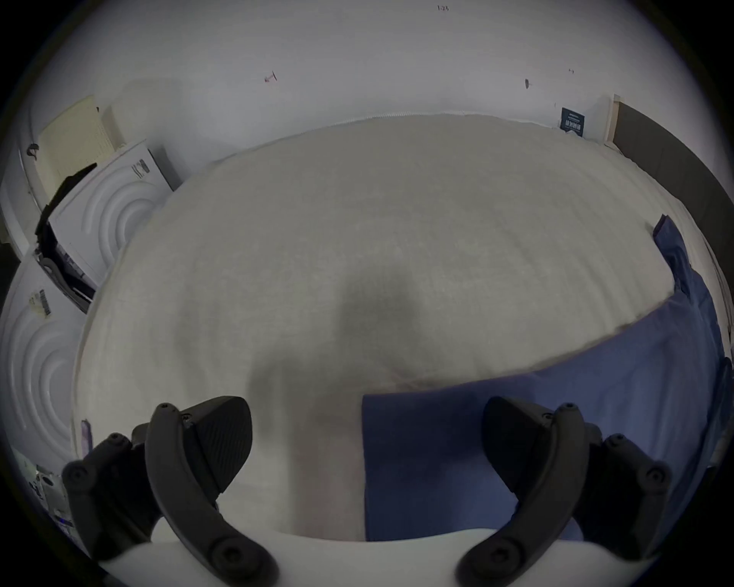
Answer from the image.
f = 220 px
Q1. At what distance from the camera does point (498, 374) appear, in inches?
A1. Roughly 4.5 in.

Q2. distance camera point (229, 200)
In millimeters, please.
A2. 363 mm, roughly.

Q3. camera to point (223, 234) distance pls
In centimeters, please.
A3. About 28.0 cm from the camera.

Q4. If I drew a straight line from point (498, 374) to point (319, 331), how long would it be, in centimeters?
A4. Somewhere around 12.6 cm.

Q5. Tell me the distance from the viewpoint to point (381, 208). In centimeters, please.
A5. Estimated at 22.9 cm.

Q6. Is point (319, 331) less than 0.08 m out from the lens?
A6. no

